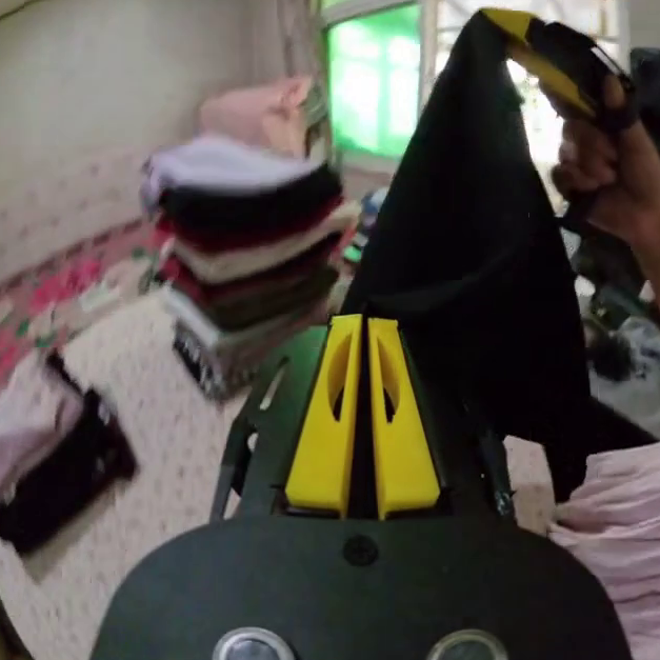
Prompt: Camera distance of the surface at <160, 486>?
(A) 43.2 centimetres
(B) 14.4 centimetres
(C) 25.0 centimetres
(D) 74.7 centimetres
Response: (A) 43.2 centimetres

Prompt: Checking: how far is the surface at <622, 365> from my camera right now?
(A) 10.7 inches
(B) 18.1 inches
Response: (B) 18.1 inches

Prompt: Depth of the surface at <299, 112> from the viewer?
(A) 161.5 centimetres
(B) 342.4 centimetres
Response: (A) 161.5 centimetres

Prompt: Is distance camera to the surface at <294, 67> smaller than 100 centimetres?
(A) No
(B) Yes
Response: (A) No

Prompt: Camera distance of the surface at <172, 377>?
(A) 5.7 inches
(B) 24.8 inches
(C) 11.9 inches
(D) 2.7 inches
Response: (B) 24.8 inches

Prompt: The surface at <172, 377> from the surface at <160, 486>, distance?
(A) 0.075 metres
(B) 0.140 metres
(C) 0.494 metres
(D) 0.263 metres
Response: (D) 0.263 metres

